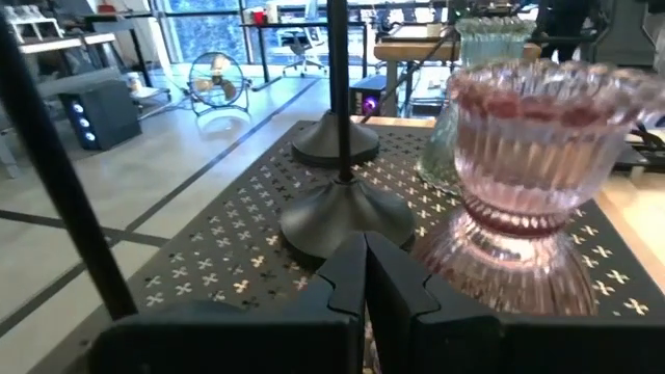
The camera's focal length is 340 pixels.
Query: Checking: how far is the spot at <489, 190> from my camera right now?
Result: Roughly 0.09 meters from the viewpoint.
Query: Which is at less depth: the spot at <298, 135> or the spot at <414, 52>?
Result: The closer one is the spot at <298, 135>.
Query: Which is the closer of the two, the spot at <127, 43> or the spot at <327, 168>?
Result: I'd say the spot at <327, 168>.
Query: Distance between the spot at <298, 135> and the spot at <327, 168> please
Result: Close to 0.04 meters.
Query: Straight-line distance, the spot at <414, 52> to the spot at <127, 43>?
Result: Looks like 3.77 meters.
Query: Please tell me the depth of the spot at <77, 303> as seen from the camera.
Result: The spot at <77, 303> sits about 1.42 meters away.
